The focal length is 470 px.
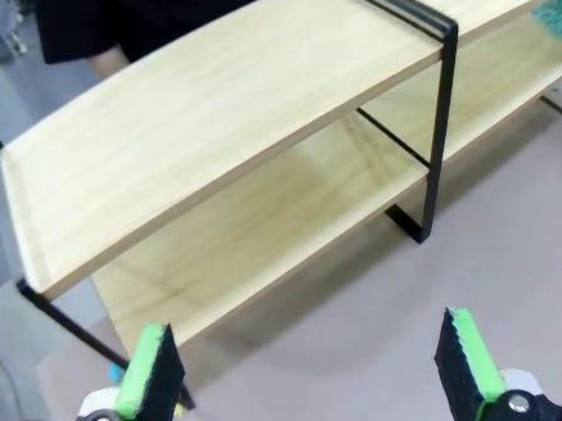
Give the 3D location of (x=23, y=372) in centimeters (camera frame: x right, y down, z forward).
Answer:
(-105.0, 65.4, 161.7)

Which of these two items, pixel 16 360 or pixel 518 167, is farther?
pixel 16 360

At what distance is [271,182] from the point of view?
56.1cm

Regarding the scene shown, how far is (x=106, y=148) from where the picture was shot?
1.248 feet

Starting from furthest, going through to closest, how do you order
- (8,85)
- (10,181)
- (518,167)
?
(8,85) → (518,167) → (10,181)

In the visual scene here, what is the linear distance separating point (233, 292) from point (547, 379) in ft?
1.363

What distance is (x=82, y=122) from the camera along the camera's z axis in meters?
0.407

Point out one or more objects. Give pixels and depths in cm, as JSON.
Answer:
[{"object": "shelves", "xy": [230, 114], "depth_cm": 37.6}]

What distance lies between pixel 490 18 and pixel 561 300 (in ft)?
1.316

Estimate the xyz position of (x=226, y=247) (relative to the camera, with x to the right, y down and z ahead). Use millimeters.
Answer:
(-60, 41, 518)

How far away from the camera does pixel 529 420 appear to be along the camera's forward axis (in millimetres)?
82

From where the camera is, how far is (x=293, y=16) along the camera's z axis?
1.467 ft

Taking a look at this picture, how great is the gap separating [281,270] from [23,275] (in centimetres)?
26.7

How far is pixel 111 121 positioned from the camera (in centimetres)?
40.0

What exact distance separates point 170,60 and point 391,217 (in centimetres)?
40.8

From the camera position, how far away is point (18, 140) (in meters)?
0.416

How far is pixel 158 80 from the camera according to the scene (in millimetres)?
422

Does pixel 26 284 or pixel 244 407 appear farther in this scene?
pixel 244 407
